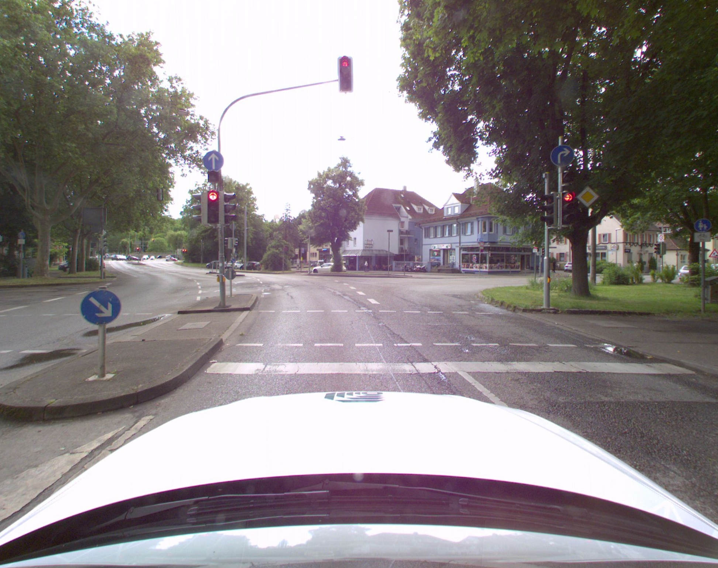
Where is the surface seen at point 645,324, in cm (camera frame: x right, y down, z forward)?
(690, 94, 895)

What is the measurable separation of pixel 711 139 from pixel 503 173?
7972 millimetres

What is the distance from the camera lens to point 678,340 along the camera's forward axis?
7008 millimetres

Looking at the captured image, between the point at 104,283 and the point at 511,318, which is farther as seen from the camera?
the point at 104,283

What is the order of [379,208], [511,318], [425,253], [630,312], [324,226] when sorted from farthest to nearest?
[379,208] > [425,253] > [324,226] > [630,312] > [511,318]

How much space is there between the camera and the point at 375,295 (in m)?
14.7

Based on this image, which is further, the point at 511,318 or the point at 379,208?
the point at 379,208

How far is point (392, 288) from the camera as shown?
18989 mm

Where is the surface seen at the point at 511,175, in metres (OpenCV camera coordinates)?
(6.95, -4.92, 16.25)

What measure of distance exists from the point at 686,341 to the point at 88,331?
1214cm

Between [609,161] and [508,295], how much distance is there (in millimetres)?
6191

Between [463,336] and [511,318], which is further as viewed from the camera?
[511,318]

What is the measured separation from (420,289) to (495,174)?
21.6ft

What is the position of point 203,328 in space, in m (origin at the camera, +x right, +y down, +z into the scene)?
(-3.33, 0.93, 7.63)

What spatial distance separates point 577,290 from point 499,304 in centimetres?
487

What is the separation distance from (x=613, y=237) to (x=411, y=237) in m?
28.8

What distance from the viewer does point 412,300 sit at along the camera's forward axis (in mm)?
13519

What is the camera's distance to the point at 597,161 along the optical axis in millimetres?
12608

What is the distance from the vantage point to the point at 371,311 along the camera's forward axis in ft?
33.8

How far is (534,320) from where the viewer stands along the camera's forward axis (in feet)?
30.5

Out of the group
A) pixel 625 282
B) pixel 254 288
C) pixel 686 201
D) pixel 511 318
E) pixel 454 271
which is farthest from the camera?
pixel 454 271

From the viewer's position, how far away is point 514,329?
8.01 meters

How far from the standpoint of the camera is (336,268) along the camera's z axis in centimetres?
3883
